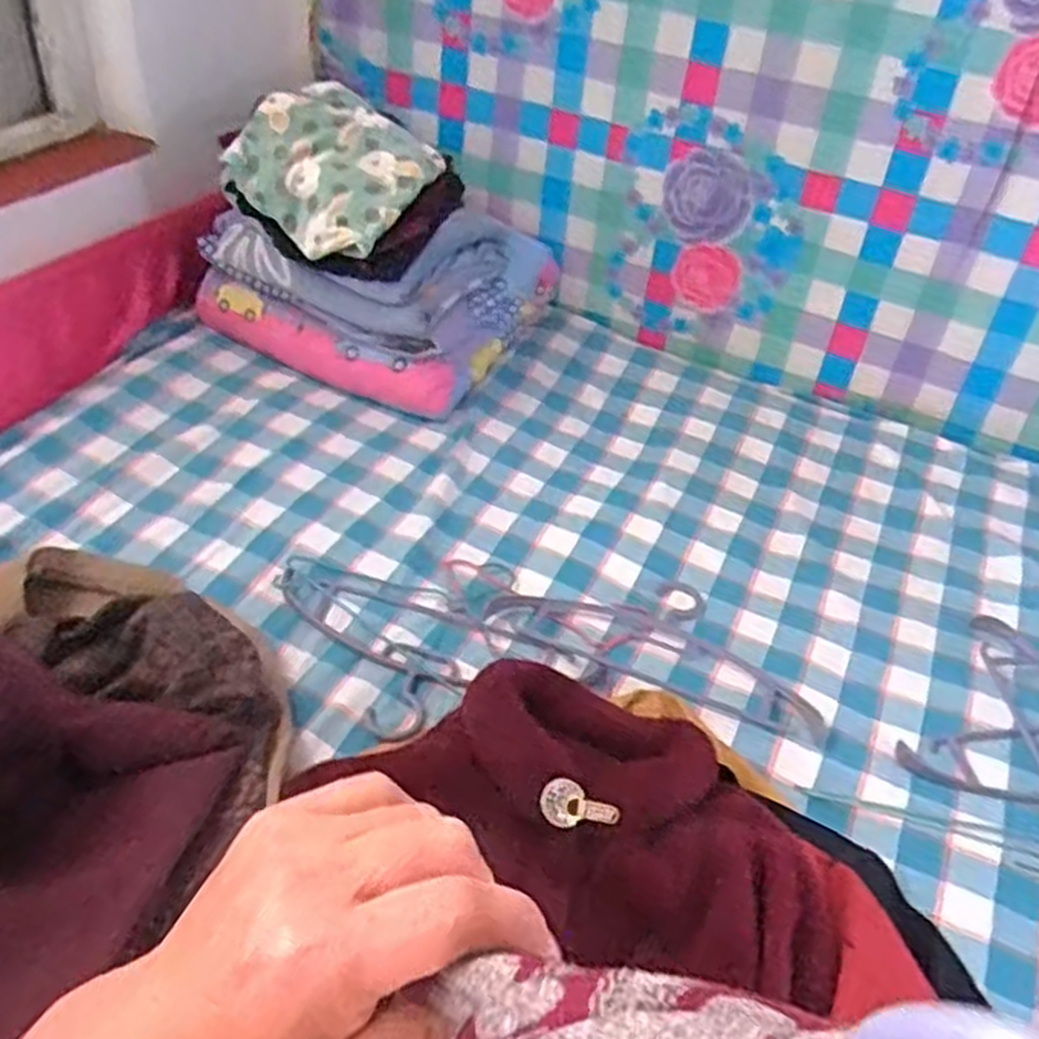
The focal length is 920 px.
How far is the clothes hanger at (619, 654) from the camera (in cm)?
109.4
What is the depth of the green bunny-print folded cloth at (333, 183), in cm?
127.2
